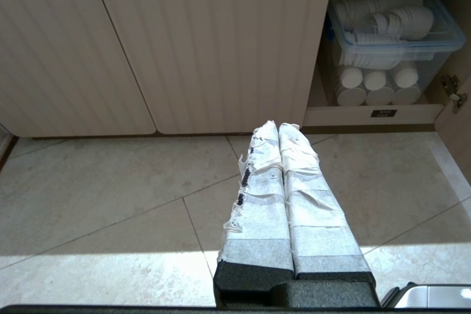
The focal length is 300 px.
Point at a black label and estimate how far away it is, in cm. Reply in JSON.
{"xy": [388, 113], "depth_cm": 87.5}
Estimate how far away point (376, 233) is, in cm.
76.9
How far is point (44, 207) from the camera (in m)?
0.808
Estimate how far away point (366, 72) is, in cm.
80.8
